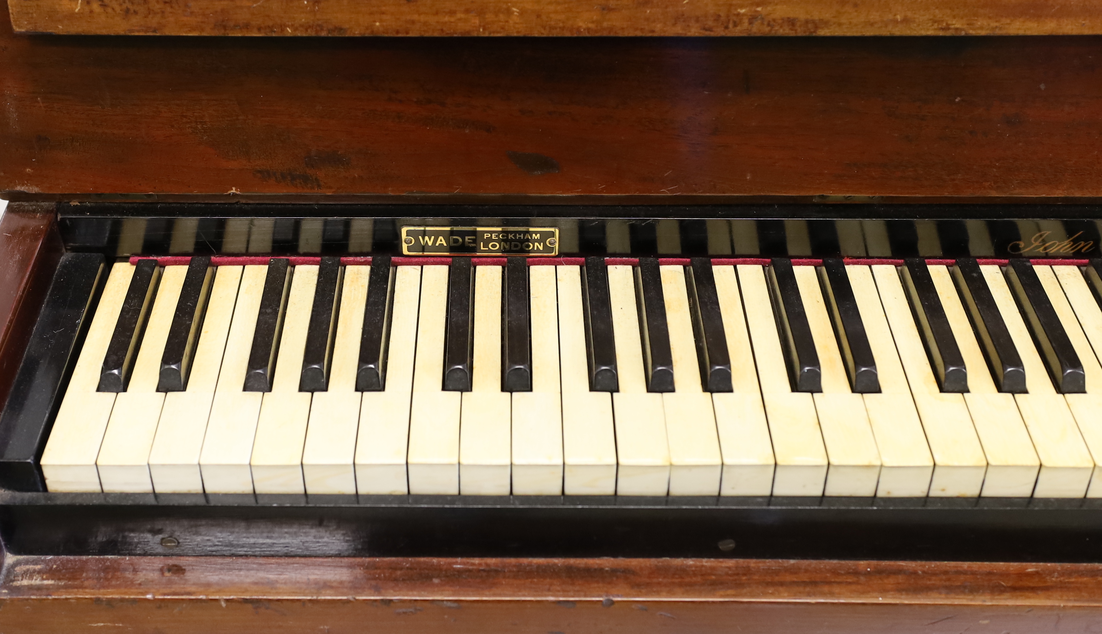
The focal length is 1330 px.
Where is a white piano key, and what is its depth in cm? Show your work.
Location: (635, 400)
Edges: (617, 266), (646, 493)
Span in the image = √((646 - 617)² + (493 - 266)²) = 229 px
Real span ≈ 10.5 cm
Depth = focal length · real span / span in the image = 1330 · 10.5 / 229 = 61.0 cm
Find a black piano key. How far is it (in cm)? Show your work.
Location: (376, 326)
Edges: (369, 390), (384, 256)
Span in the image = √((384 - 369)² + (390 - 256)²) = 135 px
Real span ≈ 6.5 cm
Depth = focal length · real span / span in the image = 1330 · 6.5 / 135 = 64.0 cm
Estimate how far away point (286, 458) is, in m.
0.590
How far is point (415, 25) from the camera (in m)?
0.598
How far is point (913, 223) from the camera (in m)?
0.679
